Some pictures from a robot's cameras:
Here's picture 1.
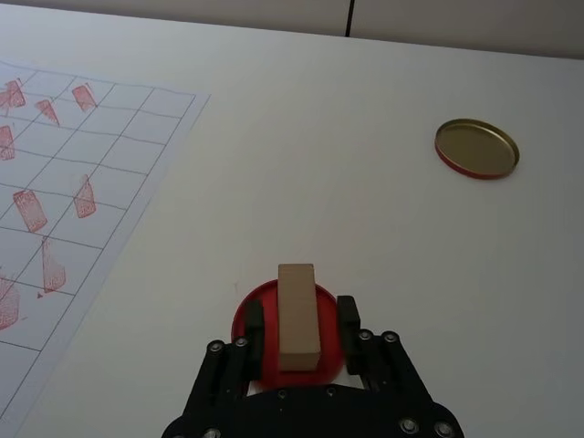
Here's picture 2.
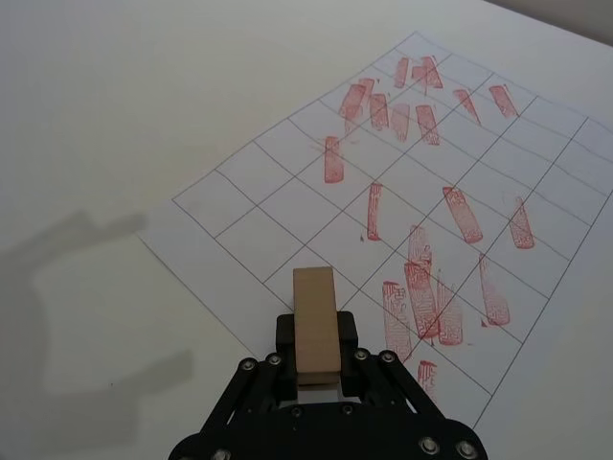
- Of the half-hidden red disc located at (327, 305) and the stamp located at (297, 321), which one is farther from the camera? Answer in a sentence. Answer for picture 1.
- Out of the stamp located at (297, 321) and the half-hidden red disc located at (327, 305), the one further from the camera is the half-hidden red disc.
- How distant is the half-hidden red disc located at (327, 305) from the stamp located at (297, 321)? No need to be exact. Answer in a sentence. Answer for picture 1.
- Measured point to point, the stamp located at (297, 321) and the half-hidden red disc located at (327, 305) are 0.05 metres apart.
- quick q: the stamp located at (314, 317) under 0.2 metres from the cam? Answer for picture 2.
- yes
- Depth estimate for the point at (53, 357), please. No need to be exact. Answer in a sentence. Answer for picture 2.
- In camera coordinates, the point at (53, 357) has a depth of 0.18 metres.
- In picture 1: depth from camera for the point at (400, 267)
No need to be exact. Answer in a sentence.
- The point at (400, 267) has a depth from the camera of 0.23 metres.
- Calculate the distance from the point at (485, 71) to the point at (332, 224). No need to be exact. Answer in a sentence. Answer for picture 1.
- Measured in 3D, the distance from the point at (485, 71) to the point at (332, 224) is 0.24 metres.
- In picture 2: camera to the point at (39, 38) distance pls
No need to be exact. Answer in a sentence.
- From where the picture was taken, the point at (39, 38) is about 0.28 metres away.
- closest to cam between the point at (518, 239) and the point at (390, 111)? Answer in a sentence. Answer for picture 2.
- Comparing the point at (518, 239) and the point at (390, 111), the smaller distance from the camera belongs to the point at (518, 239).
